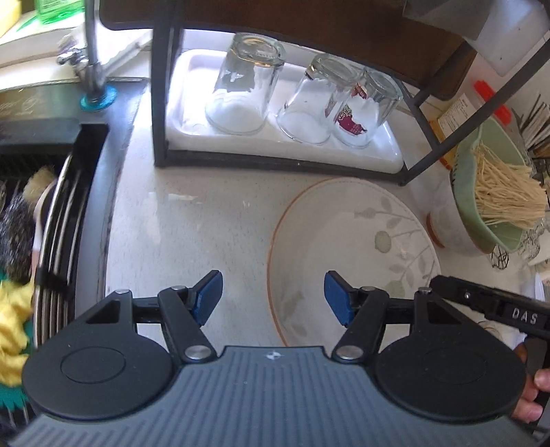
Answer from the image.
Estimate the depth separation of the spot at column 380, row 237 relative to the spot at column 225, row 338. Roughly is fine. 8 cm.
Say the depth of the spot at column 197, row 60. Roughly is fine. 26 cm.
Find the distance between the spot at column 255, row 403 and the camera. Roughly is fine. 4 cm.
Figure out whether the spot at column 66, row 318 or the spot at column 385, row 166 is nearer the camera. The spot at column 66, row 318.
